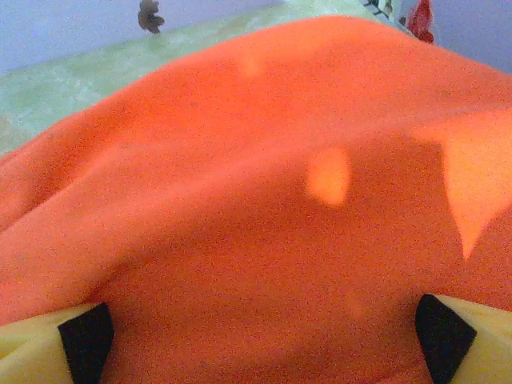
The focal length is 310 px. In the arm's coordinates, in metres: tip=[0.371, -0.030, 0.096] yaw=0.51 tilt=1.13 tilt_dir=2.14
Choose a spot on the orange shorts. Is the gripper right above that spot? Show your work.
Orange shorts: at (264, 223)
Where the gripper would land: (264, 314)
Offset right in the picture ~ 0.003 m
Offset up in the picture ~ 0.025 m
Picture right, in the arm's axes = (cos(yaw), sin(yaw)) = (cos(0.51), sin(0.51)) = (0.873, 0.488)
Picture up, in the arm's axes = (-sin(yaw), cos(yaw)) = (-0.488, 0.873)
Move = offset right * picture right + offset up * picture up = 0.003 * (0.873, 0.488) + 0.025 * (-0.488, 0.873) = (-0.010, 0.023) m
Goal = tip + move = (0.371, -0.030) + (-0.010, 0.023) = (0.361, -0.007) m
Length of the move = sqrt((-0.010)**2 + 0.023**2) = 0.025 m
Lined up (within 0.02 m)? 0.025 >= 0.02, so no
